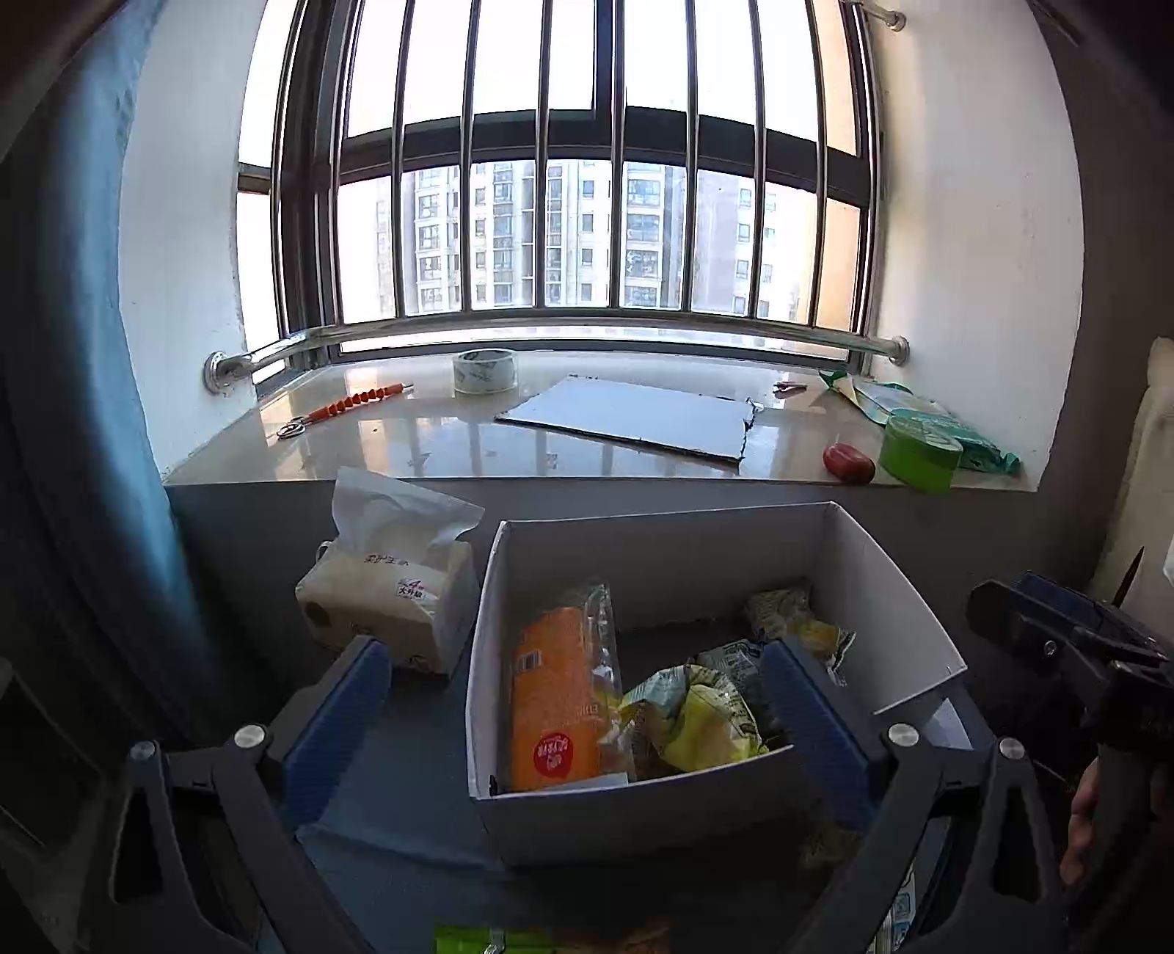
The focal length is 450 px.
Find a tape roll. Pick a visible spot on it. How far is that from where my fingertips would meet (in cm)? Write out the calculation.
Where the fingertips would meet: pixel (577, 627), depth ~ 13.1 cm
Tape roll: pixel (486, 369), depth ~ 59.5 cm
Forward = object depth - fingertip depth = 59.5 - 13.1 = 46.4 cm
Right of the fingertips ~ -12.7 cm
Down from the fingertips ~ -22.8 cm
Straight-line distance = sqrt(forward**2 + right**2 + down**2) = sqrt(46.4**2 + (-12.7)**2 + (-22.8)**2) = 53.2 cm
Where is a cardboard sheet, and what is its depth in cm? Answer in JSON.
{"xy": [703, 425], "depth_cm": 49.2}
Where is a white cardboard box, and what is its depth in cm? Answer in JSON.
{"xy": [670, 568], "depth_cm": 35.8}
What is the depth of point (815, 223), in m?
0.62
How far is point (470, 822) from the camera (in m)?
0.23
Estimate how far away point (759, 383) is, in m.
0.70
